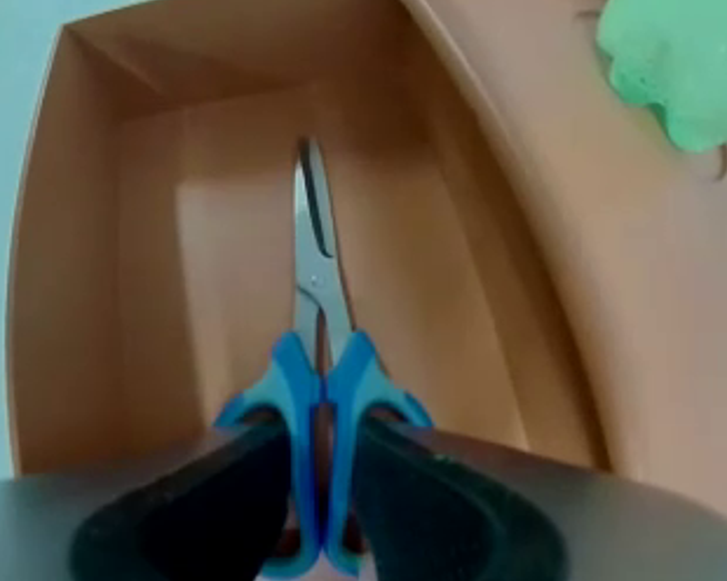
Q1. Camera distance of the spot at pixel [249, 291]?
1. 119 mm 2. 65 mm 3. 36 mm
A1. 1. 119 mm

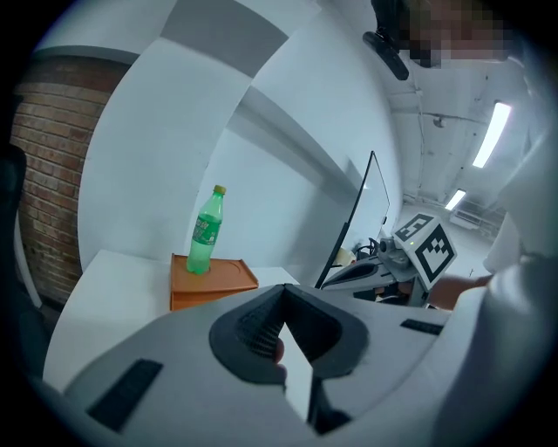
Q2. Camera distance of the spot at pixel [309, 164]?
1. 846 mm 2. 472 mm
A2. 1. 846 mm

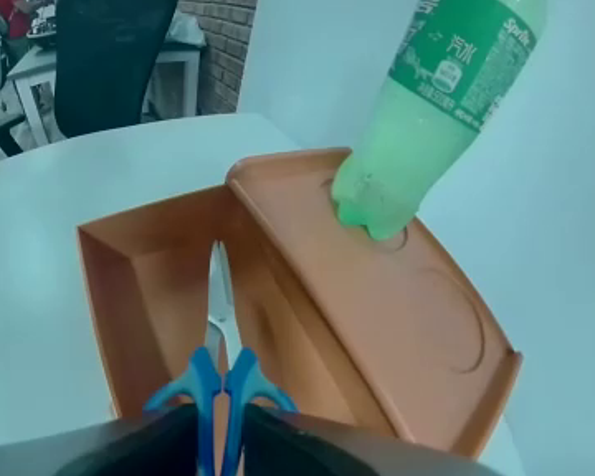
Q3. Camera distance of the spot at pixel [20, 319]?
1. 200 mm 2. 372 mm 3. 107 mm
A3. 3. 107 mm

